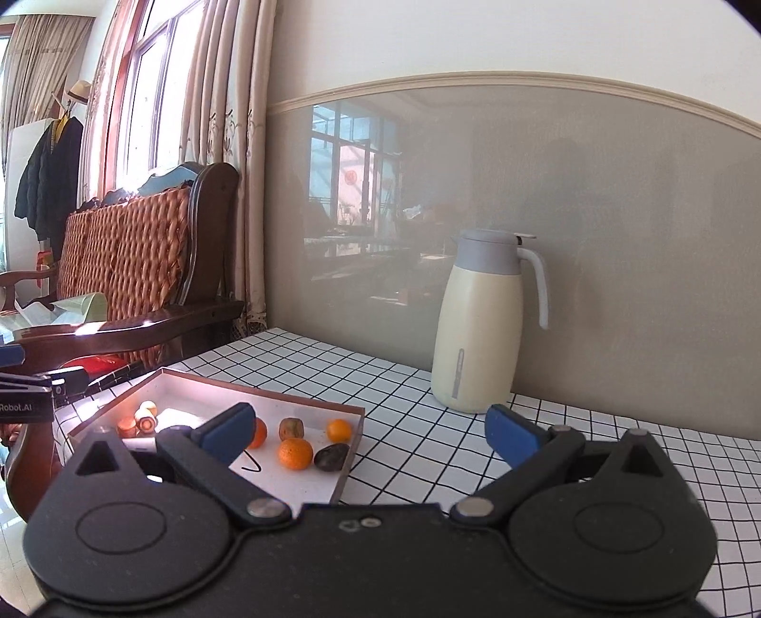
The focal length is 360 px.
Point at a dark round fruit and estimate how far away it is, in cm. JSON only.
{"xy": [331, 458], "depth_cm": 38.6}
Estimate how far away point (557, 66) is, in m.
0.445
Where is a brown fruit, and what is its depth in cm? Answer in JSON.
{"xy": [291, 428], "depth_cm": 42.4}
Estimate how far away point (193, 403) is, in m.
0.484
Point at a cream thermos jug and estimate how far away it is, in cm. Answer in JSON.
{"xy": [482, 307], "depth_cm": 48.3}
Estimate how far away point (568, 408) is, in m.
0.534
